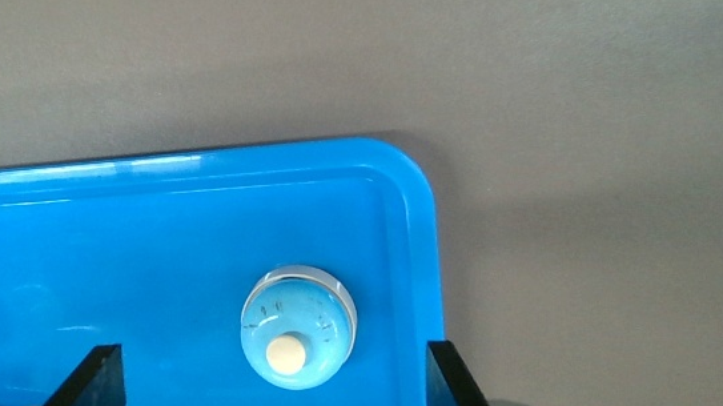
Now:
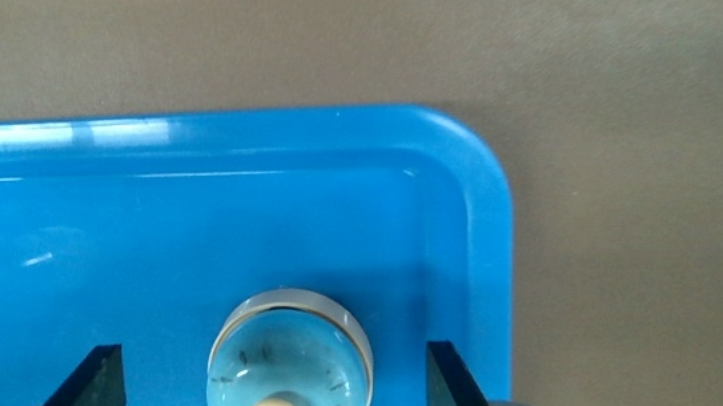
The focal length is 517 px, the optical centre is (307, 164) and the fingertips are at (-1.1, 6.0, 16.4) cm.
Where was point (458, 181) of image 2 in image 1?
[399, 188]
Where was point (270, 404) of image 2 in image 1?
[282, 339]
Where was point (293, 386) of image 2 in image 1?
[297, 328]
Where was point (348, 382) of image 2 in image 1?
[334, 324]
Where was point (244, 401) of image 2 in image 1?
[265, 339]
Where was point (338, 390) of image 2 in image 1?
[328, 329]
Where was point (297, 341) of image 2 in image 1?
[299, 298]
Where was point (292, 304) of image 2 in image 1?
[296, 275]
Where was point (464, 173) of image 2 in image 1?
[402, 183]
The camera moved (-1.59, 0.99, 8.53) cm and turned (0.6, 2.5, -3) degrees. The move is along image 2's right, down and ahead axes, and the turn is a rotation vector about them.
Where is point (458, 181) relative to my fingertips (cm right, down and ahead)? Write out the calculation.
In image 1: (399, 188)
Lens distortion: small
With the camera's turn undone = (399, 188) rotated by (-0.6, -2.5, 3) degrees = (374, 197)
Disparity in x = 374 − 458 = -84 px
Pixels from centre = 374 − 307 = 67 px
Depth = (focal length × move right − pixels from centre × move ahead) / disparity = (517 × (-1.59) − 67 × 8.53) / (-84) = (-822.03 − 571.51) / (-84) = -1393.54 / (-84) = 16.6 cm
Right of the camera = (x − centre x) × depth / focal length = (458 − 307) × 16.6 / 517 = 4.8 cm
Down from the camera = (y − centre y) × depth / focal length = (181 − 164) × 16.6 / 517 = 0.5 cm
From the fingertips = (right, down, depth) − fingertips = (4.8, 0.5, 16.6) − (-1.1, 6.0, 16.4) = (5.9, -5.5, 0.2) cm
Between the fingers? no
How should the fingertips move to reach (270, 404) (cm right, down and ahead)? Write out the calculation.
In image 1: (282, 339)
Lens distortion: small
With the camera's turn undone = (282, 339) rotated by (-0.6, -2.5, 3) degrees = (250, 344)
Disparity in y = 344 − 404 = -60 px
Pixels from centre = 344 − 164 = 180 px
Depth = (focal length × move down − pixels from centre × move ahead) / disparity = (517 × 0.99 − 180 × 8.53) / (-60) = (511.83 − 1535.4) / (-60) = -1023.57 / (-60) = 17.1 cm
Right of the camera = (x − centre x) × depth / focal length = (270 − 307) × 17.1 / 517 = -1.2 cm
Down from the camera = (y − centre y) × depth / focal length = (404 − 164) × 17.1 / 517 = 7.9 cm
From the fingertips = (right, down, depth) − fingertips = (-1.2, 7.9, 17.1) − (-1.1, 6.0, 16.4) = (-0.1, 1.9, 0.7) cm
Between the fingers? no
